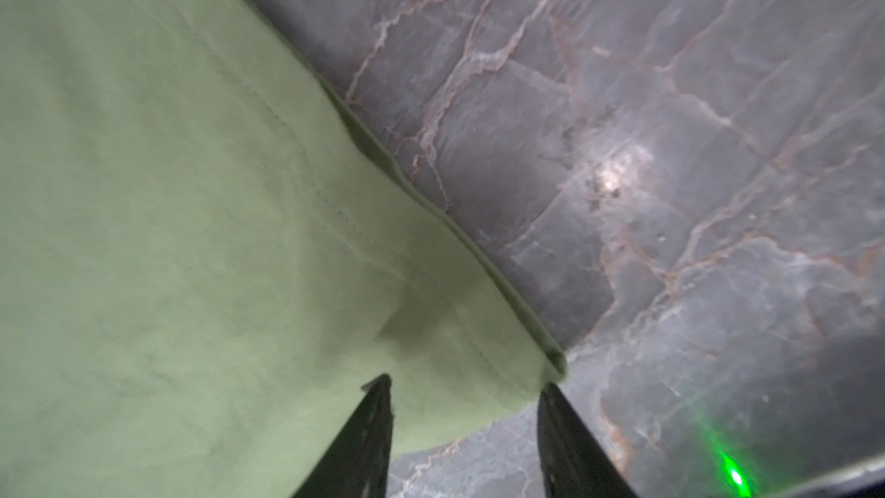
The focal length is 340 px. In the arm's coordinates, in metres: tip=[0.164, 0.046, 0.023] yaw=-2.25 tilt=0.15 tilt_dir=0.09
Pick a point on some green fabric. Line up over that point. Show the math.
Green fabric: pixel (224, 271)
Going straight down, the gripper lands at: (467, 355)
Offset right in the image ≈ -0.073 m
Offset up in the image ≈ 0.026 m
Image right, in the arm's axes = (cos(yaw), sin(yaw)) = (cos(-2.25), sin(-2.25)) = (-0.628, -0.778)
Image up, in the arm's axes = (-sin(yaw), cos(yaw)) = (0.778, -0.628)
Move = offset right × image right + offset up × image up = -0.073 × (-0.628, -0.778) + 0.026 × (0.778, -0.628) = (0.066, 0.040) m
New position = tip + move = (0.164, 0.046) + (0.066, 0.040) = (0.230, 0.086) m
Distance to move = √(0.066² + 0.040²) = 0.077 m
Lined up already (within 0.02 m)? 0.077 ≥ 0.02, so no
